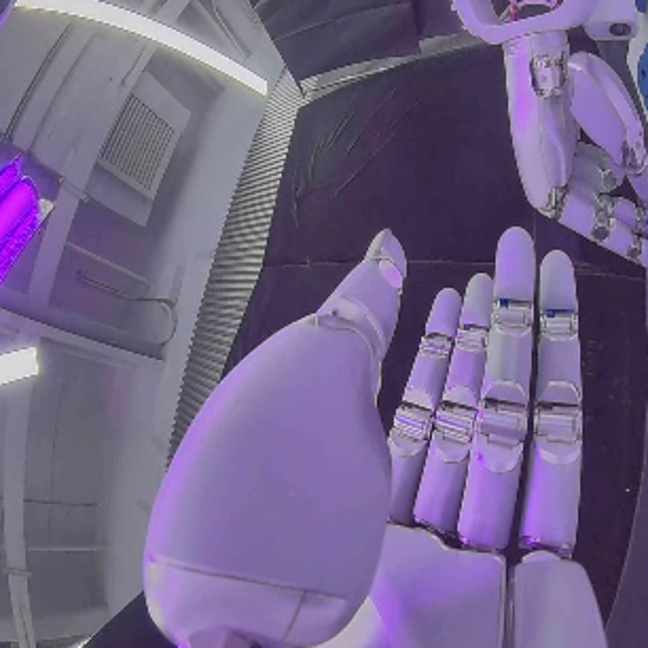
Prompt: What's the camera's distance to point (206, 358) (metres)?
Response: 1.393 metres

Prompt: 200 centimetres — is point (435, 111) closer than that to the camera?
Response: Yes

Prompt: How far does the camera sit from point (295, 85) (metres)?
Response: 1.572 metres

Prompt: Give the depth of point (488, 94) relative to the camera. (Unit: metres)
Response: 0.801 metres

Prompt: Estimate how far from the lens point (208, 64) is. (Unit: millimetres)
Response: 1471 millimetres

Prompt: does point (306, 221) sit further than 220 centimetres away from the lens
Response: No

